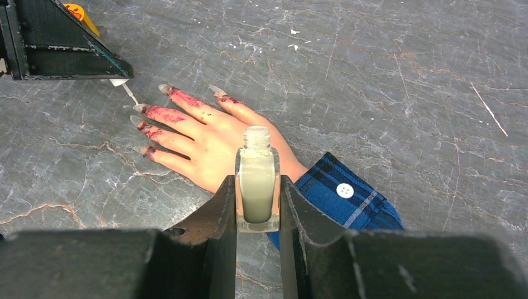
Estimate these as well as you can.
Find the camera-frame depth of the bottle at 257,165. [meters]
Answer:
0.119 m
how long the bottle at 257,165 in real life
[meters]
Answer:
0.052 m
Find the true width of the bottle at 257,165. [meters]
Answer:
0.020 m
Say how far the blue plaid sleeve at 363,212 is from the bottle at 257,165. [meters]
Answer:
0.108 m
